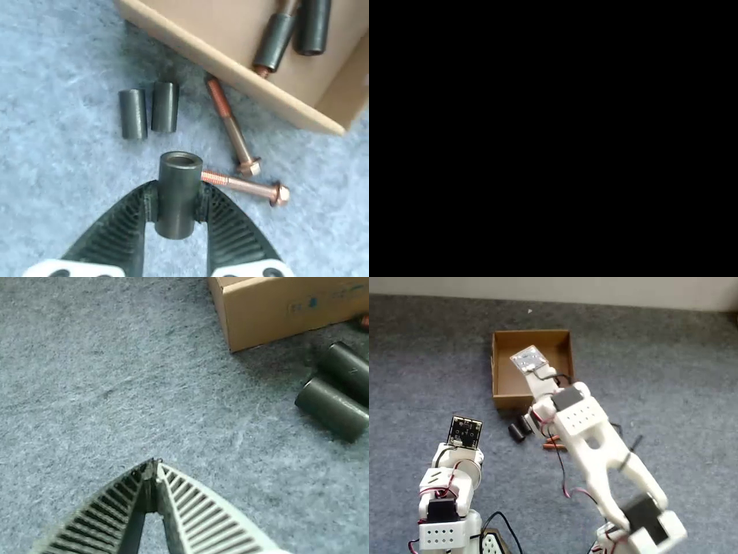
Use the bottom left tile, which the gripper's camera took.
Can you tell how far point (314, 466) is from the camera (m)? Somewhere near 0.167 m.
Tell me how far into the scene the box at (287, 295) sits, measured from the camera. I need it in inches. The depth is 6.6 in.
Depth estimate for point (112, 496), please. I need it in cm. Around 10.9 cm.
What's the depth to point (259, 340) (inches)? Somewhere near 7.7 in.
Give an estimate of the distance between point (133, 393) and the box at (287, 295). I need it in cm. Roughly 10.4 cm.
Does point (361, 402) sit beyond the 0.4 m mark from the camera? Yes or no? no
